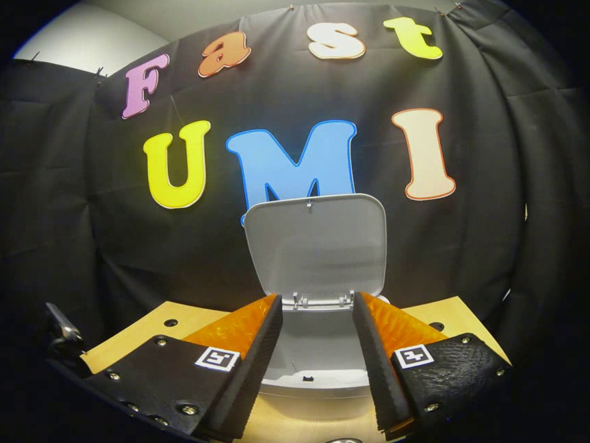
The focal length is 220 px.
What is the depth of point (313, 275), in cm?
29.6
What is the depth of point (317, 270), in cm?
29.3
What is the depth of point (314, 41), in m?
0.514
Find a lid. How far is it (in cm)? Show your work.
Pixel: (315, 234)
Edge pixels: (252, 256), (385, 246)
Size in pixels = √((385 - 252)² + (256 - 246)²) = 133 px
Actual size ≈ 18.3 cm
Depth = focal length · actual size / size in pixels = 220 · 18.3 / 133 = 30.3 cm
